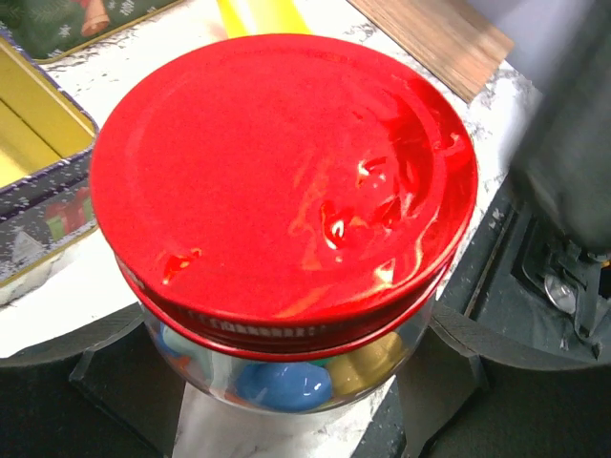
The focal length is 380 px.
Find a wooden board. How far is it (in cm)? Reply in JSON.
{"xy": [446, 35], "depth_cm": 43.6}
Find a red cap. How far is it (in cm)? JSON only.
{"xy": [284, 178], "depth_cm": 5.8}
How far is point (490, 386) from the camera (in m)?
0.06
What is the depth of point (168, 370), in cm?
11.0
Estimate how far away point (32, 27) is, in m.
0.19
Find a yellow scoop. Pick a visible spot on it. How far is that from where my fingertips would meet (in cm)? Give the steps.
Where the fingertips would meet: at (291, 281), depth: about 14.9 cm
Yellow scoop: at (244, 16), depth: about 22.7 cm
Forward = object depth - fingertip depth = 22.7 - 14.9 = 7.8 cm
Right of the fingertips: about -3.2 cm
Down from the fingertips: about -15.2 cm
Distance = sqrt(forward^2 + right^2 + down^2) = sqrt(7.8^2 + (-3.2)^2 + (-15.2)^2) = 17.4 cm
